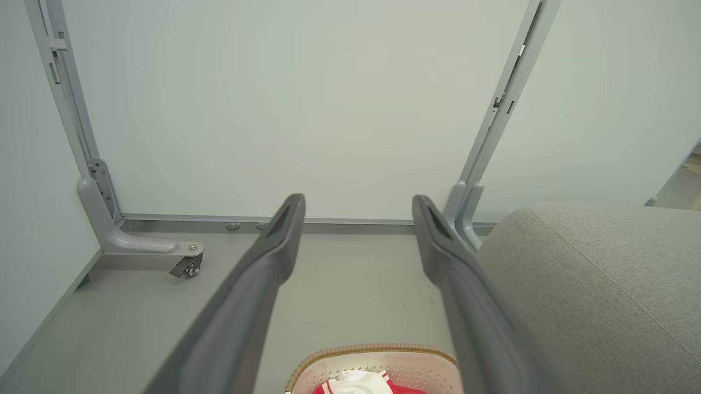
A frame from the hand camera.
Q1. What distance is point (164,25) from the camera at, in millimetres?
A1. 481 millimetres.

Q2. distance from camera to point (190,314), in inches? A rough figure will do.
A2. 22 inches.

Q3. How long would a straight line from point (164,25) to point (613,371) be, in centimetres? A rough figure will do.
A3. 91 centimetres.

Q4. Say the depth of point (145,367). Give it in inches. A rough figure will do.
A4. 18 inches.

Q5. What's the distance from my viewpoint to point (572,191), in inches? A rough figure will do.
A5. 36 inches.

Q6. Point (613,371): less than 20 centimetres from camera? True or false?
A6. False.

